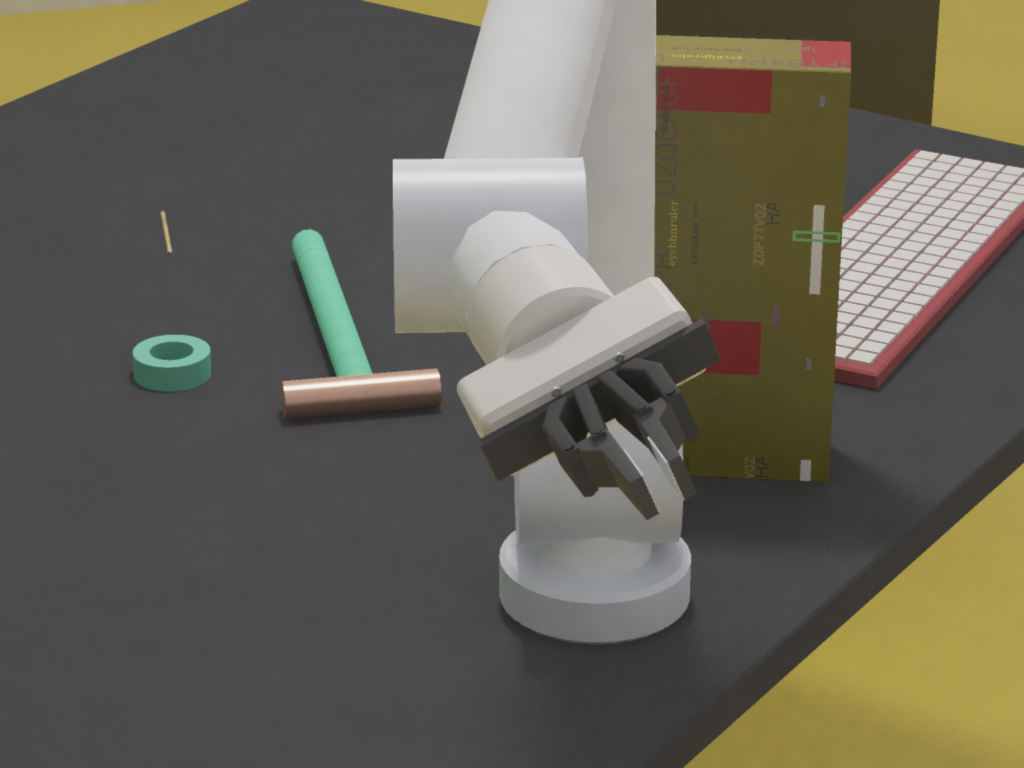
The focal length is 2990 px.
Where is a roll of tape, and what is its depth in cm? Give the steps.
Pixel: (172, 363)
Edges: (133, 363), (210, 363)
Span in the image = 210 - 133 = 77 px
True span ≈ 5.5 cm
Depth = focal length · true span / span in the image = 2990 · 5.5 / 77 = 213.6 cm
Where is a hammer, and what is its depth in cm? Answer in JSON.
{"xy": [346, 353], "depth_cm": 213.7}
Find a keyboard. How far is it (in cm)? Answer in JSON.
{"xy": [917, 255], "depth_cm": 232.6}
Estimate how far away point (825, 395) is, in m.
1.985
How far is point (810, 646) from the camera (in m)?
1.863
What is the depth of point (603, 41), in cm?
163.1
